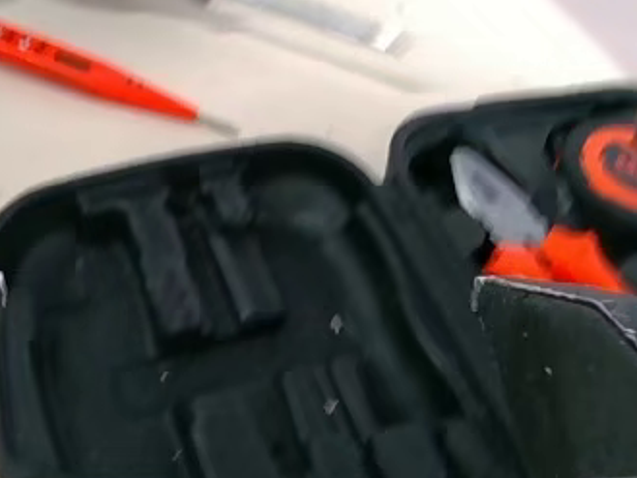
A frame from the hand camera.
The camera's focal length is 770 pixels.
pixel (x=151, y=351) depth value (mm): 247
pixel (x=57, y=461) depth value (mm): 200
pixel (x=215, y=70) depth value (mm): 352
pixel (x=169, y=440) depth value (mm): 228
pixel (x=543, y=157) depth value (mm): 312
